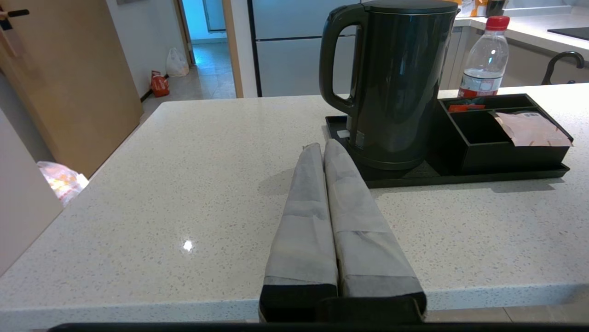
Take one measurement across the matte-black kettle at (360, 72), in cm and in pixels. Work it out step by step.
Actual span ≈ 18.4 cm
Edges: (319, 63), (438, 90)
Span in the image = √((438 − 319)² + (90 − 63)²) = 122 px
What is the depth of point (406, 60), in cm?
41.2
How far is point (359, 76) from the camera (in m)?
0.464
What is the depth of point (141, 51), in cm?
346.0
